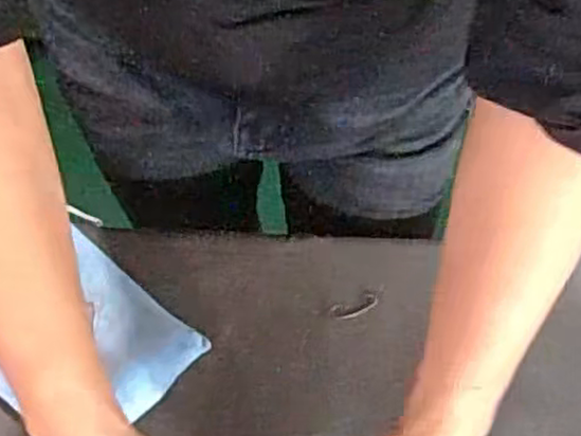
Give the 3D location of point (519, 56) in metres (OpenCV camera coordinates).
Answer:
(0.099, -0.069, 0.322)

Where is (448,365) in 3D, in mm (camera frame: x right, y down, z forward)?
(74, 70, 331)

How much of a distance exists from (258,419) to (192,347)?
6.7cm

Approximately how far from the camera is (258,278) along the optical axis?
0.532 m

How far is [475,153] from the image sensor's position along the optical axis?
340 millimetres

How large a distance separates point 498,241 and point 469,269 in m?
0.020

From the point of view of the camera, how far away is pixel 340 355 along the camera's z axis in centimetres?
50.2

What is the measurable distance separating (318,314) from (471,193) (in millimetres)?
208

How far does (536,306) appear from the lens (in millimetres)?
325

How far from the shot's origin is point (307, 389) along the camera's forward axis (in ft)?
1.609

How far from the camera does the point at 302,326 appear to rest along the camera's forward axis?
515 mm

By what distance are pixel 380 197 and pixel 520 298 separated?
0.790ft

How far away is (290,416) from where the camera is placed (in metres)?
0.479

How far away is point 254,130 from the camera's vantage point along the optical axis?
0.512 m

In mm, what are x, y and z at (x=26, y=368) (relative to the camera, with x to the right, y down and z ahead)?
(-124, 71, 337)

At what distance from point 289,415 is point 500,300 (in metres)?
0.207

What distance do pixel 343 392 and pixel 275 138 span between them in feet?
0.598

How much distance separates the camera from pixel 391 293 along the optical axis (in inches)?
20.32
